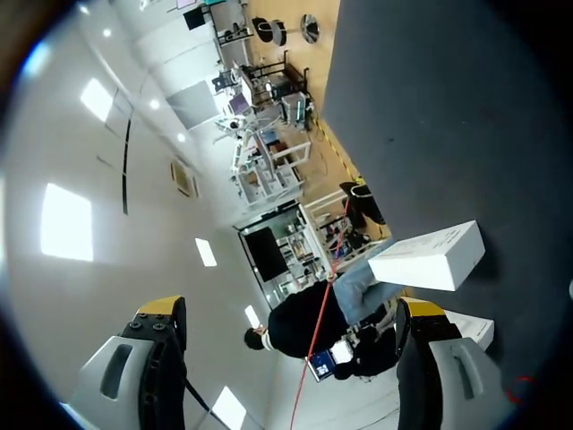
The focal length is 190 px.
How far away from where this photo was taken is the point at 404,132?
289mm

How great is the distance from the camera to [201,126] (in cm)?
495.1

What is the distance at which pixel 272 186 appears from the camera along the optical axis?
4.638 metres

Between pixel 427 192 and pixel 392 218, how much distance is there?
6.45 inches

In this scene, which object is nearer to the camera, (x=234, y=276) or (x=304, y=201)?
(x=234, y=276)

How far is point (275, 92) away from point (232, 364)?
4.064 metres

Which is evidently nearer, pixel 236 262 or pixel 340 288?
pixel 340 288

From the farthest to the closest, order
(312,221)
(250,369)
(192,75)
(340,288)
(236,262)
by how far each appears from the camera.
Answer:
(236,262) > (192,75) > (250,369) > (312,221) > (340,288)

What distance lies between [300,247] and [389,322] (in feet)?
4.687

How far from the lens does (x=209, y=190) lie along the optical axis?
492.2 cm

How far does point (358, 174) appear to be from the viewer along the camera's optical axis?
1.983 metres

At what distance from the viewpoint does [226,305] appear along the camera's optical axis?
338.1cm

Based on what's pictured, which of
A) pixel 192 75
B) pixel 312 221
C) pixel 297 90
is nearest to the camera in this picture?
pixel 312 221

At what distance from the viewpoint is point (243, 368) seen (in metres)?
2.487

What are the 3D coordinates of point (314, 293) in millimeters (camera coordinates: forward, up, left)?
(1236, -515, -160)

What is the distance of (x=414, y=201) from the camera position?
34.5cm

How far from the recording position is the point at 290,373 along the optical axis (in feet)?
10.778

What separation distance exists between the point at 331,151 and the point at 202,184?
13.110 feet

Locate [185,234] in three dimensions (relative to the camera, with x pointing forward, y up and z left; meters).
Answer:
(3.019, -0.271, 1.908)

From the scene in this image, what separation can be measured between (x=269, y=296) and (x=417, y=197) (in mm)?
6353

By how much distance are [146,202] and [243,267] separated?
4.073 metres

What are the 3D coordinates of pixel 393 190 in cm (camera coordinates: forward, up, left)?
(40.6, 7.0, -24.6)

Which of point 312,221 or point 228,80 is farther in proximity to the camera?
point 228,80
